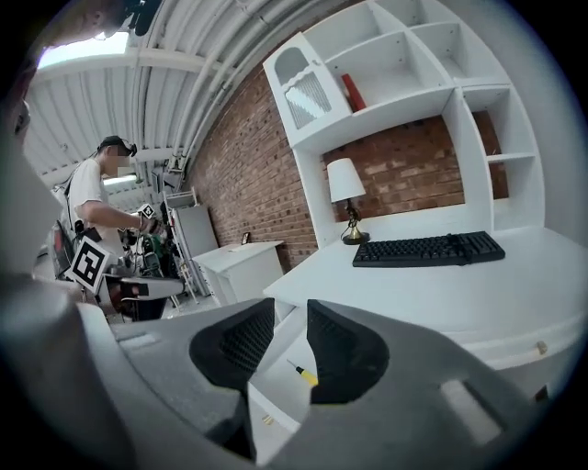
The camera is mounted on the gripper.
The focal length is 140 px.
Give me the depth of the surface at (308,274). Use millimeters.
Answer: 448
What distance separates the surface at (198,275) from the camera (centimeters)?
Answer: 193.7
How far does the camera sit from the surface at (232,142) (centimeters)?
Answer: 133.2
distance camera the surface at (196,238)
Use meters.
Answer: 1.976
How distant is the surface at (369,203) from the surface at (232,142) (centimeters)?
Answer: 152.2
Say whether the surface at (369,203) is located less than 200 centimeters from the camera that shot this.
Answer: Yes.
